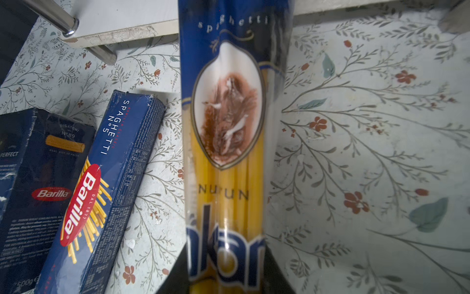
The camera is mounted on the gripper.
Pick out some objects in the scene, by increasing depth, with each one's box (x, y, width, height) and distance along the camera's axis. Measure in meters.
dark blue pasta box: [35, 91, 130, 203], 0.170 m
white shelf: [62, 0, 325, 48], 0.222 m

